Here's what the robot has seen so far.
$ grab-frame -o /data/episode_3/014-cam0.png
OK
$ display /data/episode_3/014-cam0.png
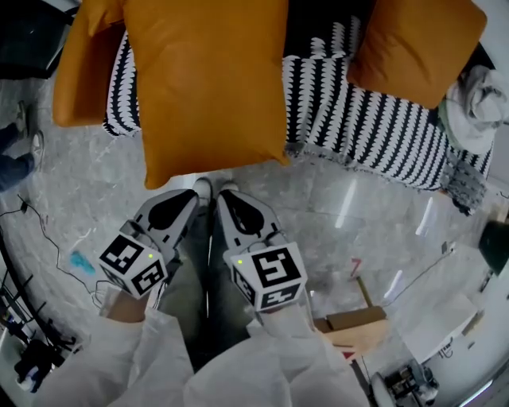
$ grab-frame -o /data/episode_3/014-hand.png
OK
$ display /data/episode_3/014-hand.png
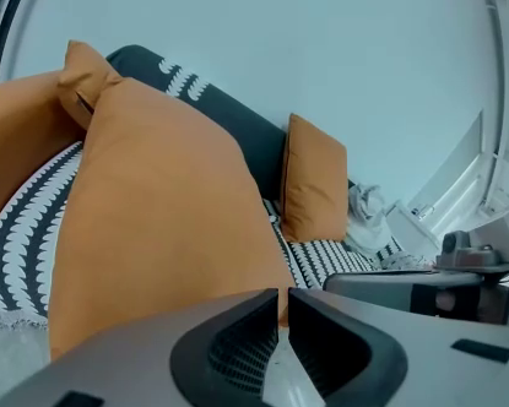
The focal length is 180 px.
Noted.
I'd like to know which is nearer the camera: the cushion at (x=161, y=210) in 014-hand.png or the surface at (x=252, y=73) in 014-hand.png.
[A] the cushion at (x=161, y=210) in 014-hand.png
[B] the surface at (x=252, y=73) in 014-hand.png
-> [A]
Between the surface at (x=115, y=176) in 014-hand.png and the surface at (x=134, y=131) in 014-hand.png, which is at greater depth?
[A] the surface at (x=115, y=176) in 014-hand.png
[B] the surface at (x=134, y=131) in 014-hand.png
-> [B]
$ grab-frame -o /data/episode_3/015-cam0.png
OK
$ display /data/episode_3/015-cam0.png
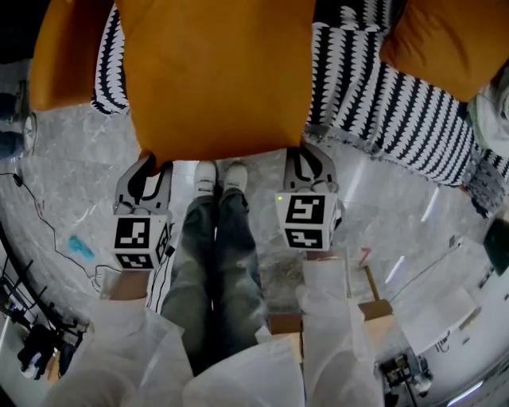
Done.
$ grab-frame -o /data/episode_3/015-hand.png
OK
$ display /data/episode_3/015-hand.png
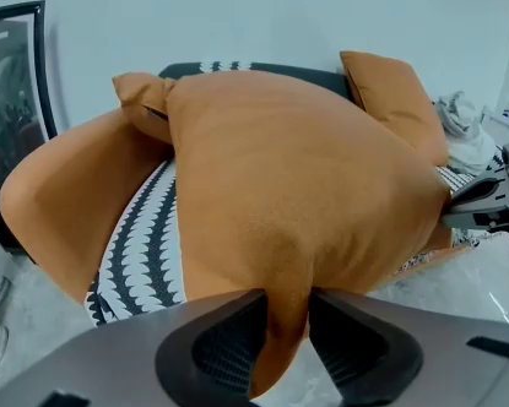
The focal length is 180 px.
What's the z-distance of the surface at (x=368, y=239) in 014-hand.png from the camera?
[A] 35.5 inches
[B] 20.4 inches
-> [A]
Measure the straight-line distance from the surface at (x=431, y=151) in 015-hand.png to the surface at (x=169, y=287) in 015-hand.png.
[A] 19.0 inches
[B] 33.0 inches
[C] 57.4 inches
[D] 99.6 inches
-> [B]
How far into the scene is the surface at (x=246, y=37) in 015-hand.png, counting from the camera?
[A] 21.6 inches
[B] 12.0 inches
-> [A]
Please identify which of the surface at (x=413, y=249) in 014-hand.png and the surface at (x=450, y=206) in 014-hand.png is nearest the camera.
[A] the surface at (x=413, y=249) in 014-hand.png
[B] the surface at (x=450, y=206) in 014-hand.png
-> [A]
